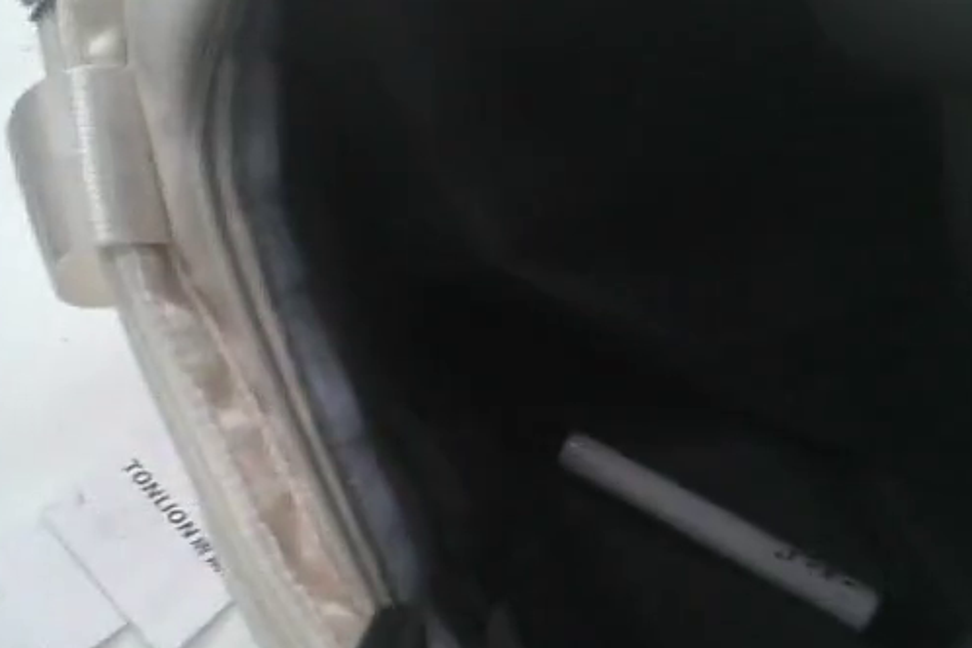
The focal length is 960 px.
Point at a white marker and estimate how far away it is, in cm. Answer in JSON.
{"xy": [709, 526], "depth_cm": 28.2}
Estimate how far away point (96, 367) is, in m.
0.34
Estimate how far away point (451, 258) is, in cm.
25.8
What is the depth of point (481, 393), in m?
0.29
